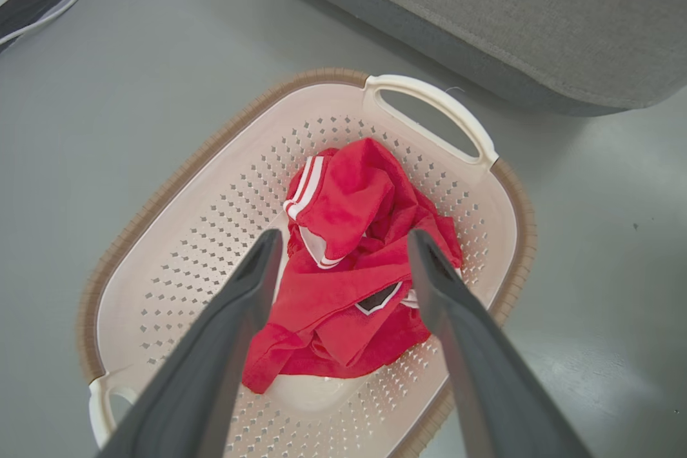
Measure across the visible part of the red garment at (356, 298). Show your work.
Real size ≈ 20.0 cm
Edge pixels: (338, 377), (391, 154)
Size in pixels = sqrt((391 - 338)^2 + (377 - 154)^2) = 229 px
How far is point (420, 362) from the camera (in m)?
0.22
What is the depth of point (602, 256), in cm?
32.9
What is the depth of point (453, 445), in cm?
28.3
